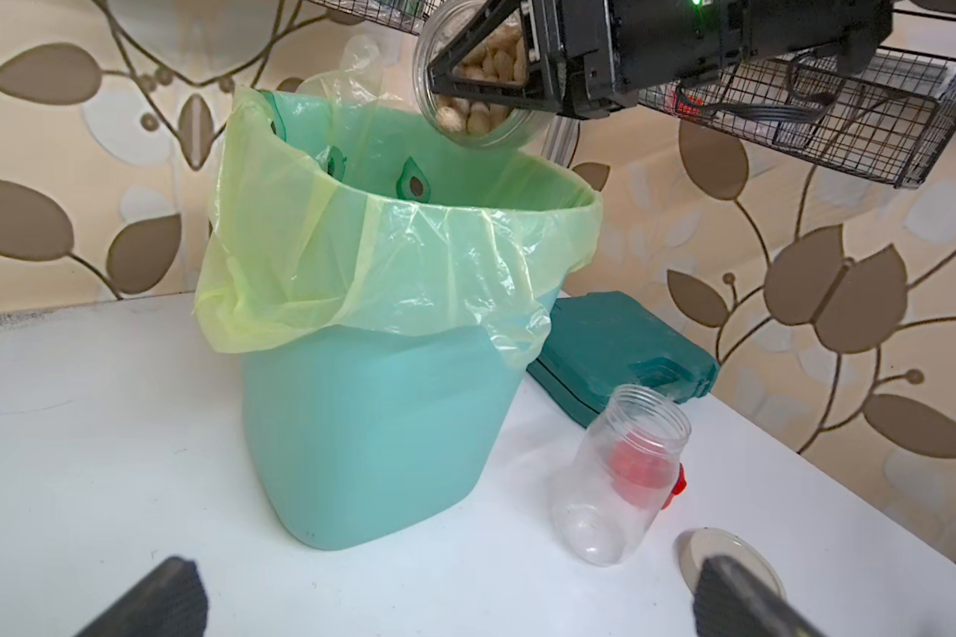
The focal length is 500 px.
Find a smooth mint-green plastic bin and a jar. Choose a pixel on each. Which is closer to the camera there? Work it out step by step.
Smooth mint-green plastic bin: at (380, 296), depth ≈ 24.1 cm
Jar: at (614, 484), depth ≈ 38.4 cm
Compare the depths: 24.1 < 38.4
Closer to the camera: smooth mint-green plastic bin
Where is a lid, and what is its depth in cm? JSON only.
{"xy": [610, 344], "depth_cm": 62.9}
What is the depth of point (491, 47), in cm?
29.1
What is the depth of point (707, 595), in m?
0.091
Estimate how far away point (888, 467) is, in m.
0.620
